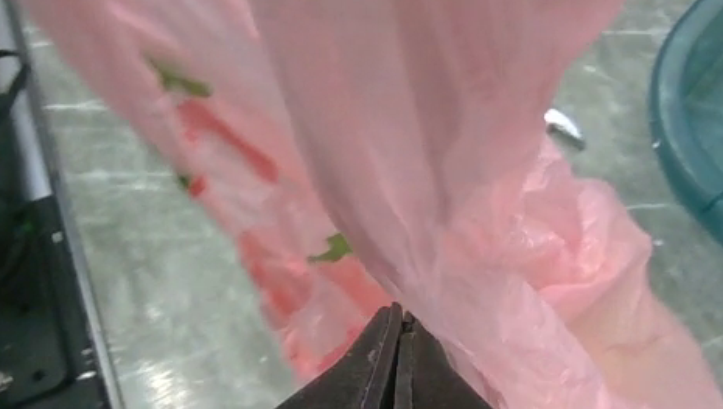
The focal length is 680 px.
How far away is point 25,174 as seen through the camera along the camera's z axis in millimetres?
436

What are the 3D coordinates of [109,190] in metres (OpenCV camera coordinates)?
(-0.153, -0.008, 0.432)

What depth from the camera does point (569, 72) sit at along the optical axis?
0.431m

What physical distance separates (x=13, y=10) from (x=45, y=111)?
0.273 feet

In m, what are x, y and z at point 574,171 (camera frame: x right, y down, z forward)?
(0.131, -0.020, 0.406)

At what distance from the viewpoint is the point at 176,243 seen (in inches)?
16.35

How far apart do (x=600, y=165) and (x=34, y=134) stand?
1.162ft

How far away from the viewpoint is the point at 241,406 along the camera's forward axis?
0.377m

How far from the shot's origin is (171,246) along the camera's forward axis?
41.5 cm

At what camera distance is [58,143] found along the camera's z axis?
1.464ft

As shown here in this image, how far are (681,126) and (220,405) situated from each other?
28.7 cm

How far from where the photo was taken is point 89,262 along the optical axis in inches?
16.39

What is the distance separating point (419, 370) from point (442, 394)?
11mm

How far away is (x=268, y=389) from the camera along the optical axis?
37.9 centimetres
